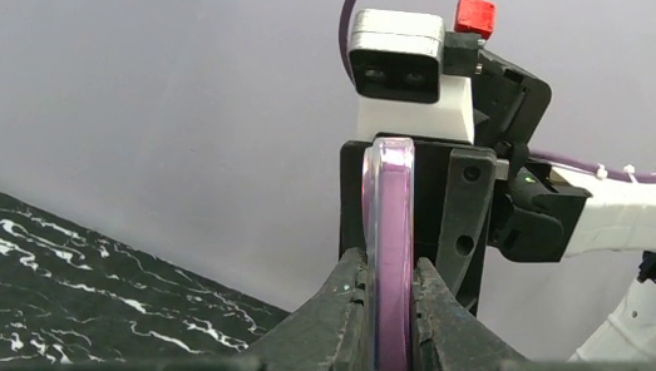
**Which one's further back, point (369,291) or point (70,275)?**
point (70,275)

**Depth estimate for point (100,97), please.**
74.8 cm

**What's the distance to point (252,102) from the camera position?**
74.0 cm

